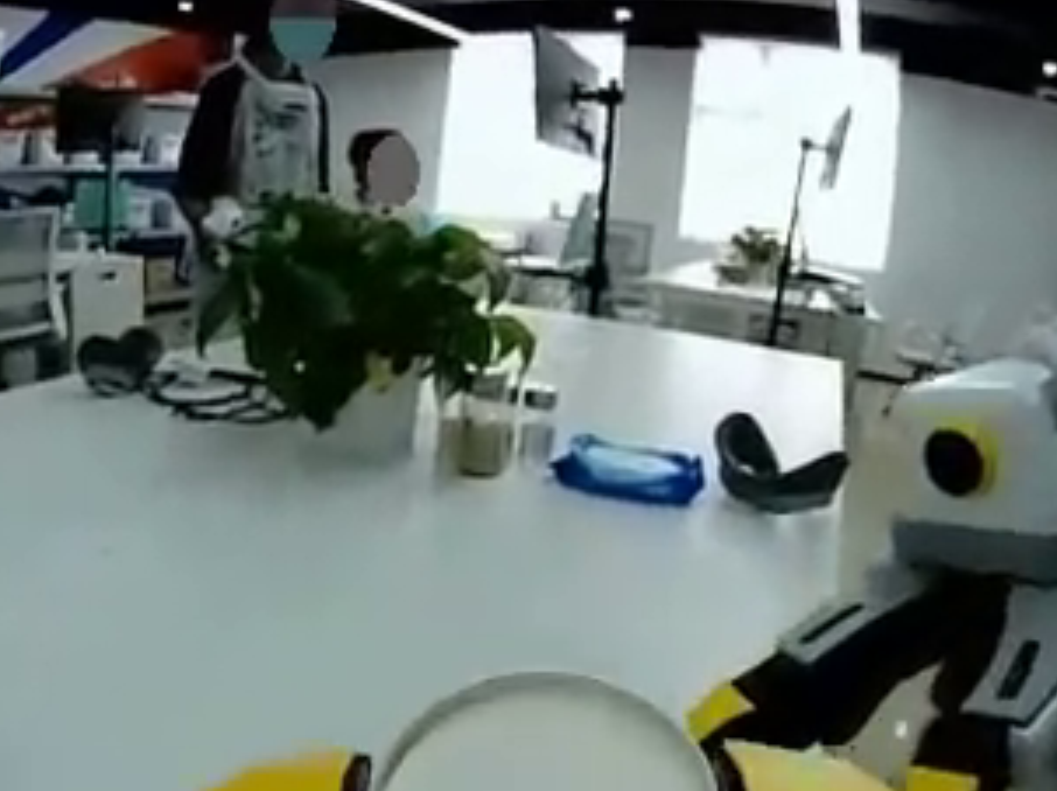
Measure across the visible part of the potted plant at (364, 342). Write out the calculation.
Actual span: about 23.7 cm
Opposite edges: (343, 417), (400, 218)
Span in the image = sqrt((400 - 343)^2 + (417 - 218)^2) = 207 px
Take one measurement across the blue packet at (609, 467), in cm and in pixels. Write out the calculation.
Actual span: about 16.5 cm
Opposite edges: (559, 458), (700, 485)
Span in the image = sqrt((700 - 559)^2 + (485 - 458)^2) = 144 px
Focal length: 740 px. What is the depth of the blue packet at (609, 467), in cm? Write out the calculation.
Distance from the camera = focal length * actual span / span in the image = 740 * 16.5 / 144 = 84.8 cm
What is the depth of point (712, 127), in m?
5.394
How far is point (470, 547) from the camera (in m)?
0.680
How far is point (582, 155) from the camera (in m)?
2.286
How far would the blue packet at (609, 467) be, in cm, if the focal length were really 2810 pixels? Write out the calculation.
Distance from the camera = focal length * actual span / span in the image = 2810 * 16.5 / 144 = 322.0 cm
